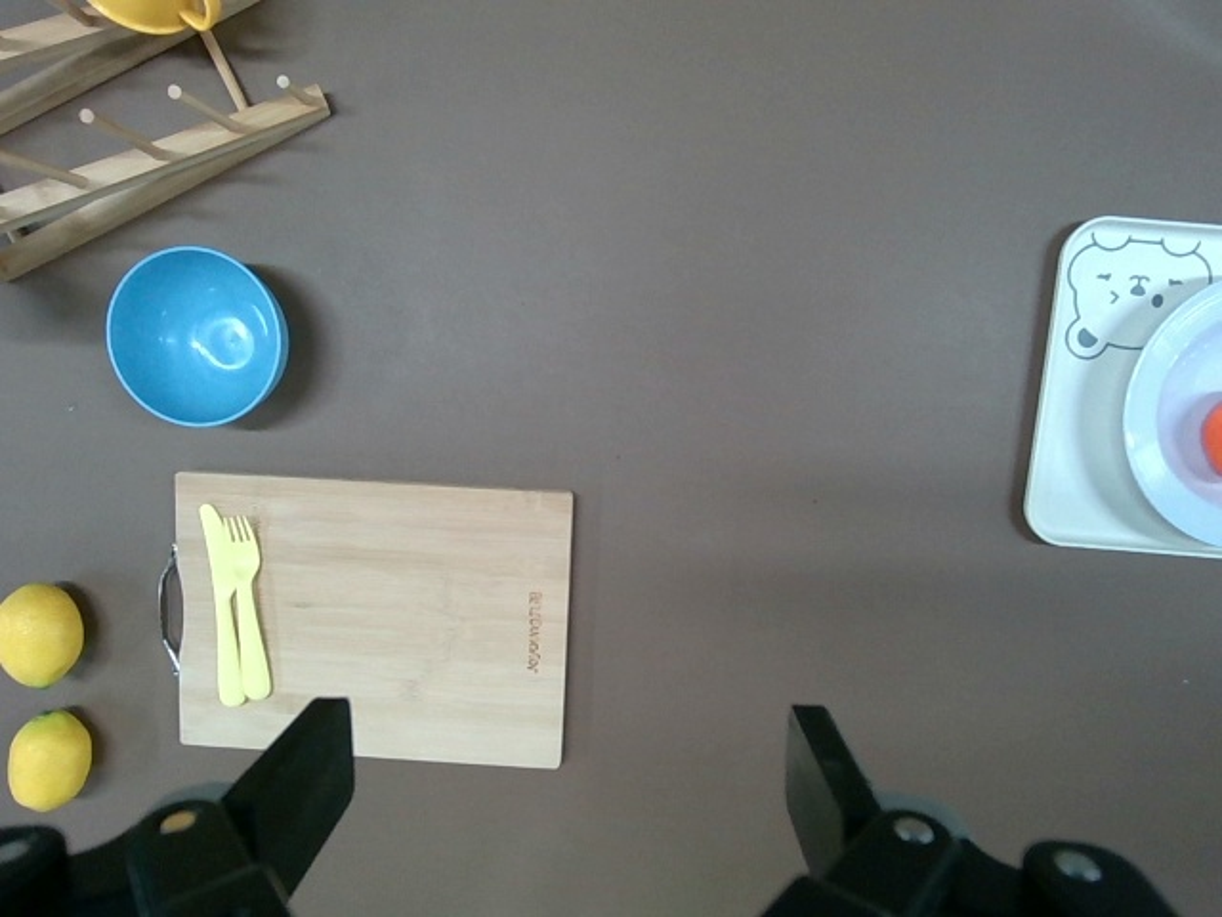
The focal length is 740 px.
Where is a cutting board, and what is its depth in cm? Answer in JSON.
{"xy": [413, 600], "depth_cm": 61.5}
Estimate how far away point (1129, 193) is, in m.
0.587
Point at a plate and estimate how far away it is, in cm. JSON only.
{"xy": [1173, 396], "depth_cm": 59.8}
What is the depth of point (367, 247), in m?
0.599
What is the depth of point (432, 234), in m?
0.597
